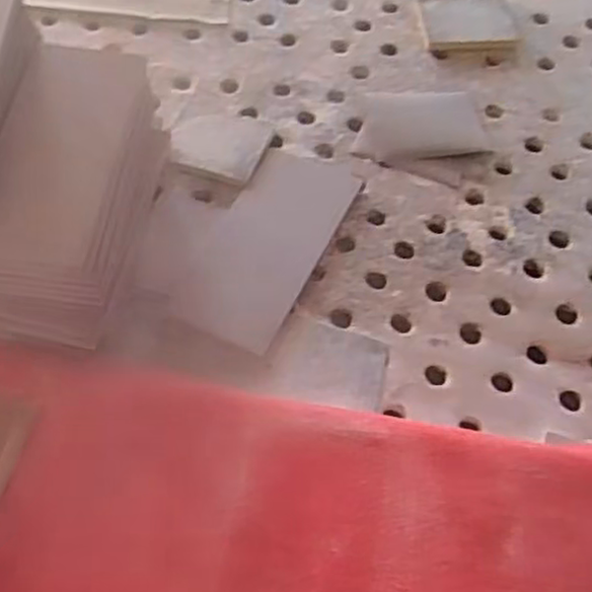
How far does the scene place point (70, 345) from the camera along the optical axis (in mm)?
629

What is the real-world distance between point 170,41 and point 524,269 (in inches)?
22.16

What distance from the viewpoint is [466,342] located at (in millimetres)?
767

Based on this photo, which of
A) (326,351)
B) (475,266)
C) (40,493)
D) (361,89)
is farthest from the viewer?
(361,89)

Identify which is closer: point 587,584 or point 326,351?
point 587,584

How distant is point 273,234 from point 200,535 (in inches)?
14.83

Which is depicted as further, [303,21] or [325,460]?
[303,21]

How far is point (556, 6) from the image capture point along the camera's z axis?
1.075 m

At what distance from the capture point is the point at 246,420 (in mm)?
606

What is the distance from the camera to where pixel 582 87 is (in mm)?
992

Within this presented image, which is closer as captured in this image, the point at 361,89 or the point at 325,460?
the point at 325,460

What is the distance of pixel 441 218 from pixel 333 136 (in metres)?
0.175

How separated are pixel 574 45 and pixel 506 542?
731mm

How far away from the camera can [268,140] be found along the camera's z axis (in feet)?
2.893

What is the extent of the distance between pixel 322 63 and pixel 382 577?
685mm

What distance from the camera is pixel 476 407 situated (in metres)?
0.730

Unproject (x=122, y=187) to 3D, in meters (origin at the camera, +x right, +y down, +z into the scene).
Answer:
(-0.175, -0.107, 0.679)

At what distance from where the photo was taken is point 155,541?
0.539 m

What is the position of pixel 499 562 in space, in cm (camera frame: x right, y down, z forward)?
(16.7, 22.3, 57.4)

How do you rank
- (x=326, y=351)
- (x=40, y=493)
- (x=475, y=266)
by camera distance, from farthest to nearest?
(x=475, y=266) > (x=326, y=351) > (x=40, y=493)

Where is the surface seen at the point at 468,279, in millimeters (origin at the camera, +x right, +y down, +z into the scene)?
(187, -14, 807)

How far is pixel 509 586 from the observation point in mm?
565

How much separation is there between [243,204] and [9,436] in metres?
0.390
